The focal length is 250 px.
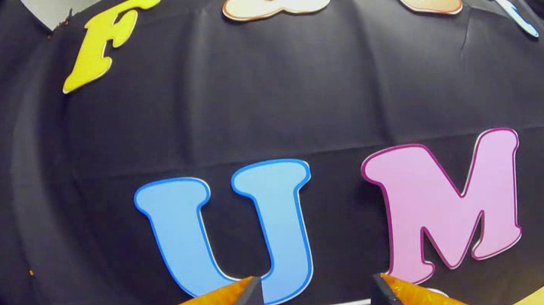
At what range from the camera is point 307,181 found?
383mm

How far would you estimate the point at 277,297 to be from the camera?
1.194 feet

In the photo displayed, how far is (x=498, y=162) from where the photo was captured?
1.060ft

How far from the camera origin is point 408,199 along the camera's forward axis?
0.355 metres

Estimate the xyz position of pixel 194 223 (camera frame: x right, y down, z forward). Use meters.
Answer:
(-0.138, 0.136, 0.390)

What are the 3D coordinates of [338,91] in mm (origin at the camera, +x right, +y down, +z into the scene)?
(113, -124, 402)

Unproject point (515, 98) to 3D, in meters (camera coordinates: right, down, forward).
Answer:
(0.533, -0.153, 0.327)

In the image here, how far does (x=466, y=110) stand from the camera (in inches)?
13.91

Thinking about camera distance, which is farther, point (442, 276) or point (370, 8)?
point (370, 8)

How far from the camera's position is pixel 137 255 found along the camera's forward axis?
0.403m

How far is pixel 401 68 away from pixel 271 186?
0.344 metres

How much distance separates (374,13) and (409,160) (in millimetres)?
370

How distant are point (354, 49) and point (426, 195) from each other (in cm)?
33.7

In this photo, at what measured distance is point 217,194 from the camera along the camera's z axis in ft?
1.307

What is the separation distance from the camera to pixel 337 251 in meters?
0.367

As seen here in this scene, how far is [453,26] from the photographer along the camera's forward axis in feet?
1.240

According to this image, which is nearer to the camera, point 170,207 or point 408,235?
point 408,235

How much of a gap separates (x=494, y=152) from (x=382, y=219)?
0.283 metres

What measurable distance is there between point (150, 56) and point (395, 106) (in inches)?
20.74

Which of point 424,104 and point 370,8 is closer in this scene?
point 424,104

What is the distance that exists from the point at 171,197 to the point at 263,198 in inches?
6.54
